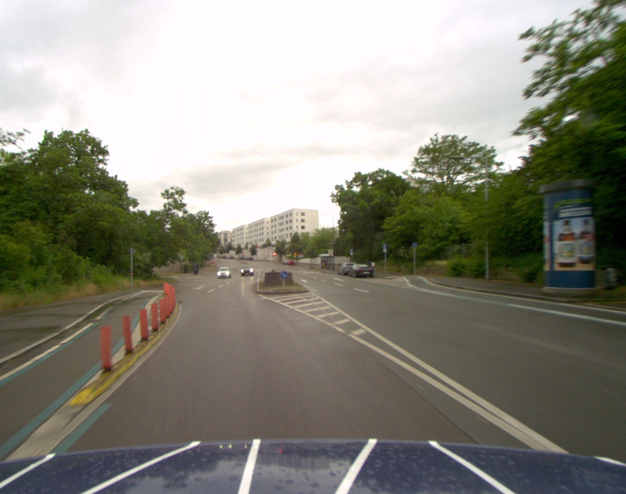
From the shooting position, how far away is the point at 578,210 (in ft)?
45.5

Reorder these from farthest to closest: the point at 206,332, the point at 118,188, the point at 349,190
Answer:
1. the point at 349,190
2. the point at 118,188
3. the point at 206,332

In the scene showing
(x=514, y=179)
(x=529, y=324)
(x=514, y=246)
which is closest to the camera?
(x=529, y=324)

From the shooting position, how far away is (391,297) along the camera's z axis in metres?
16.6

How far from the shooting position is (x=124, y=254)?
27.3 meters

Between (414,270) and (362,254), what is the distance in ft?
78.2

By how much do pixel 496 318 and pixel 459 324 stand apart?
159 cm

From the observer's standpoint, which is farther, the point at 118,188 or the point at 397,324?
the point at 118,188

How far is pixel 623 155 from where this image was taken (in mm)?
13462

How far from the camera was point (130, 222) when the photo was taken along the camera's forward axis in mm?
28893

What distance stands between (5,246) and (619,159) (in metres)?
25.9

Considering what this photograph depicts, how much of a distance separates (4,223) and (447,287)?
1305 inches

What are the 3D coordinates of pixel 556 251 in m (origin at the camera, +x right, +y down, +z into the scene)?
(8.59, 0.24, 14.13)

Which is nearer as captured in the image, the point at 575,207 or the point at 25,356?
the point at 25,356

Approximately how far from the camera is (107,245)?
87.0ft

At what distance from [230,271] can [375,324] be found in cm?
4058

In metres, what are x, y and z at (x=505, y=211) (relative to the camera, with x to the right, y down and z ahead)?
(11.68, -2.10, 24.05)

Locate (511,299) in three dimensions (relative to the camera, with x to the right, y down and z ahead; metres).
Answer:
(7.94, 2.20, 15.59)

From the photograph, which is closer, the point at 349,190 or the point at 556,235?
the point at 556,235

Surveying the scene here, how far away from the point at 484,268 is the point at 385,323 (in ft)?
61.1

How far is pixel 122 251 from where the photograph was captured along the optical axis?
27.4m

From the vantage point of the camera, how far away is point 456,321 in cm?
996

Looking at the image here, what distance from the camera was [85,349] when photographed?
6.34m
